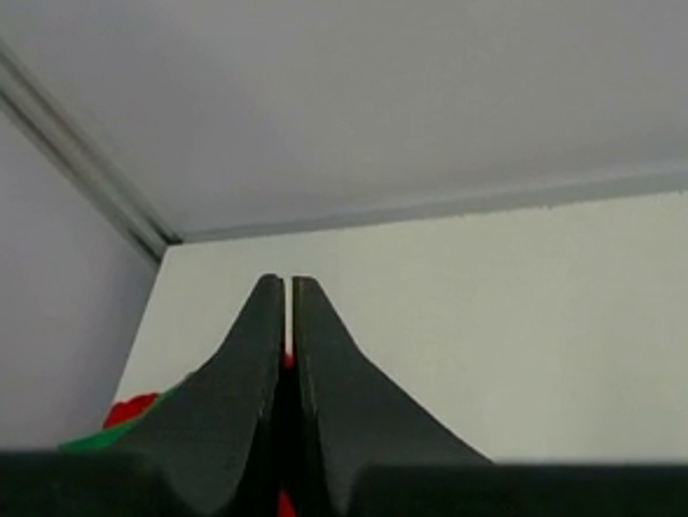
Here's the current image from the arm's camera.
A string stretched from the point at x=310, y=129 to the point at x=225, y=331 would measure 7.5 inches.
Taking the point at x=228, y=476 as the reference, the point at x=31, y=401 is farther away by 26.8 inches.
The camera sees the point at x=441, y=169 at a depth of 29.6 inches.
